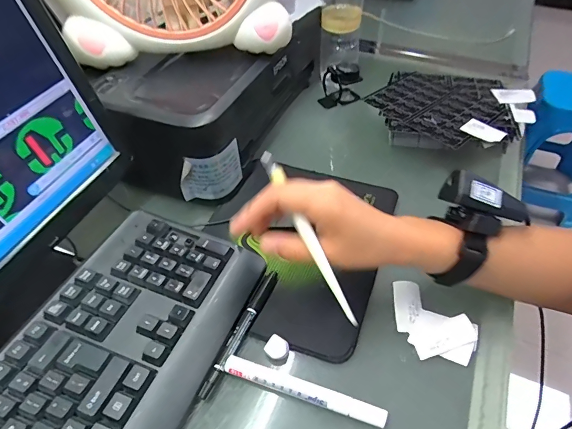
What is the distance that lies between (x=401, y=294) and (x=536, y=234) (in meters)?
0.137

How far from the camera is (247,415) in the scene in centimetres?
30.7

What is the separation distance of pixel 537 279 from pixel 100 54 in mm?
508

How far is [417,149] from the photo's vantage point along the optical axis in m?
0.563

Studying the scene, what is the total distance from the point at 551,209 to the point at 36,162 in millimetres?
1702

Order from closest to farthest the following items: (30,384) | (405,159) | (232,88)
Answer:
(30,384)
(232,88)
(405,159)

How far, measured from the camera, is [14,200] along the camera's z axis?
0.337 meters

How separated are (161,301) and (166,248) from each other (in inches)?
2.36

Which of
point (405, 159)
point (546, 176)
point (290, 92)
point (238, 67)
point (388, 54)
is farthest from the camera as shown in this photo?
point (546, 176)

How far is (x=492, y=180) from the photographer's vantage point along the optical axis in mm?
584

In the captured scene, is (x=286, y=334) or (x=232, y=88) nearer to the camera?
(x=286, y=334)

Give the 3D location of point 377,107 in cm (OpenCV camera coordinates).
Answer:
(13.7, -15.7, 57.0)

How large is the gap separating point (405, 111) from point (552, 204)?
125.8 cm

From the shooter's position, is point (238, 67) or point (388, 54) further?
point (388, 54)

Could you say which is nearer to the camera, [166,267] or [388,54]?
[166,267]

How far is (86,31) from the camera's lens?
17.09 inches

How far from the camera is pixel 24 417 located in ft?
0.942

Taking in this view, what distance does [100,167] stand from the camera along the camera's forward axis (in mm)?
410

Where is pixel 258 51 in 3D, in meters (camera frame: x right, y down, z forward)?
(-0.032, -0.195, 0.482)

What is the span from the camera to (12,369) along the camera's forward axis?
31.1cm

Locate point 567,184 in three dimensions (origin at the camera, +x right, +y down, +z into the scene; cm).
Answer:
(134.3, -14.1, 173.5)

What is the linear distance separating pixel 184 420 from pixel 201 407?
0.052 feet

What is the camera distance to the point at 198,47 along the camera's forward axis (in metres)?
0.468
